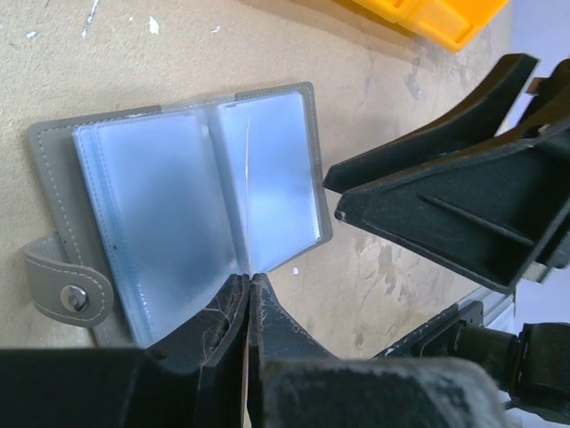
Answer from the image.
| depth reading for point 119,81 | 164 mm |
| camera-to-point 350,341 distance | 310 mm |
| point 508,161 z-depth | 161 mm |
| point 511,313 depth | 658 mm |
| nearer of point 511,274 and point 225,61 | point 511,274 |
